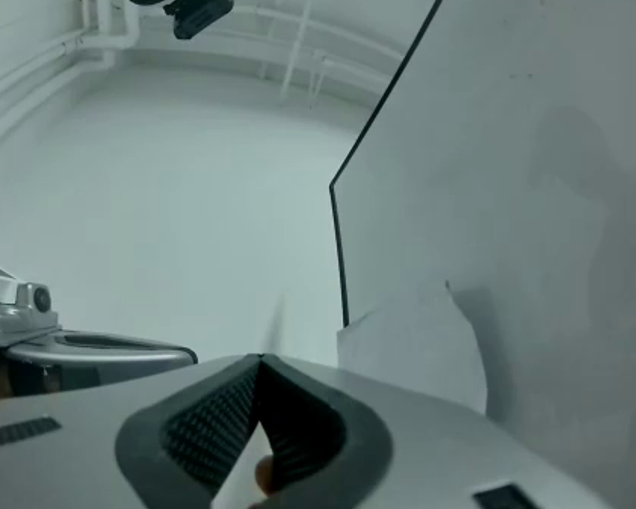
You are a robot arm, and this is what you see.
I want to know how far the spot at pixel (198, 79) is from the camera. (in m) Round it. It's about 1.43 m away.
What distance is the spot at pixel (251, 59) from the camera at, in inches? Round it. Looks like 64 in.
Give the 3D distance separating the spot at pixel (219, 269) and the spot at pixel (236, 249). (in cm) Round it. Estimated: 11 cm.
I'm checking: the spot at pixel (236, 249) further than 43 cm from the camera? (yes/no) Yes
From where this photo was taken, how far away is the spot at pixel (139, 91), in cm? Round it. Approximately 111 cm.
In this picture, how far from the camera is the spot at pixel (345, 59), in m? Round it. 1.55 m or so.
